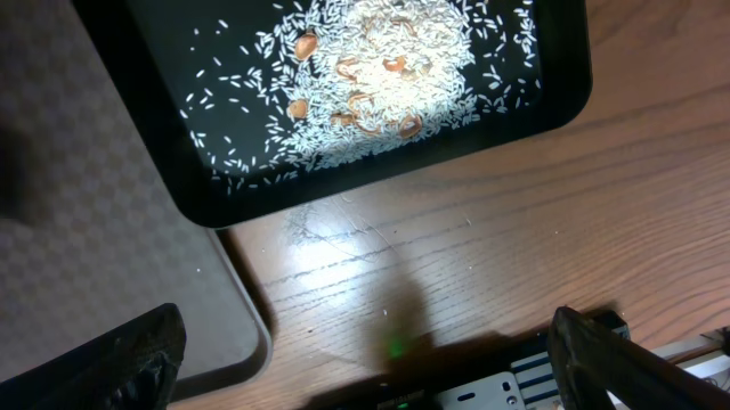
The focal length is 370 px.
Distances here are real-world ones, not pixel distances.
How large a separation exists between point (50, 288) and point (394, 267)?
0.939ft

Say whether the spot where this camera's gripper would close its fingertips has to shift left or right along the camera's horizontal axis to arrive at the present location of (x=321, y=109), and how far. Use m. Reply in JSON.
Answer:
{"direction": "left", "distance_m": 0.028}

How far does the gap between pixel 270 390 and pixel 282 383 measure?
15 mm

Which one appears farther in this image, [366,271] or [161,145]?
[366,271]

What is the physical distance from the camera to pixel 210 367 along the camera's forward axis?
0.338 m

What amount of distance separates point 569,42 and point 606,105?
6.8cm

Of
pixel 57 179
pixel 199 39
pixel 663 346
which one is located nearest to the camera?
pixel 199 39

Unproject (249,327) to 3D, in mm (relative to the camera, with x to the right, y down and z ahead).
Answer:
(-98, 109, 323)

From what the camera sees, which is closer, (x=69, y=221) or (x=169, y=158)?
(x=169, y=158)

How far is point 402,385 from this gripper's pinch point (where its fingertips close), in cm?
29.6

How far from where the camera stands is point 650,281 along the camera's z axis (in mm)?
320

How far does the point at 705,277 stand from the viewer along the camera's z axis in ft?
1.050

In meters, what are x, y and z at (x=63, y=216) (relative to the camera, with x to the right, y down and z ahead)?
(-0.231, 0.011, 0.283)

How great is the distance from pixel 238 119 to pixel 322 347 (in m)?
0.212

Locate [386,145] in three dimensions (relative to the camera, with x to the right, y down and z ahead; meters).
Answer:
(0.018, -0.042, 0.268)

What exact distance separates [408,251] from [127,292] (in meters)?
0.238

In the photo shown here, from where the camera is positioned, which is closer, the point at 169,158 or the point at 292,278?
the point at 169,158

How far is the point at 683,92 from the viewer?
26.3cm

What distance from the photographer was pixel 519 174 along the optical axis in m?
0.283

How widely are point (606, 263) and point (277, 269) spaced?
0.278 m

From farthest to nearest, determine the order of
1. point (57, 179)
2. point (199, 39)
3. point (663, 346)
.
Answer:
point (663, 346) > point (57, 179) > point (199, 39)

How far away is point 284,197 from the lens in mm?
266

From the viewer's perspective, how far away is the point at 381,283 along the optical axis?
315mm

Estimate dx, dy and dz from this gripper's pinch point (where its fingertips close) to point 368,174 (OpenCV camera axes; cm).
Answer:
(0.5, -5.5, 16.4)

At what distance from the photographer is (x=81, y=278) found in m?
0.302

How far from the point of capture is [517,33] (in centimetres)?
24.6

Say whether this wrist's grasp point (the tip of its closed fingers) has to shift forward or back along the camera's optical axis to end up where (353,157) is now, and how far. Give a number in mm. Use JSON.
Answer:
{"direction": "forward", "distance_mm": 177}
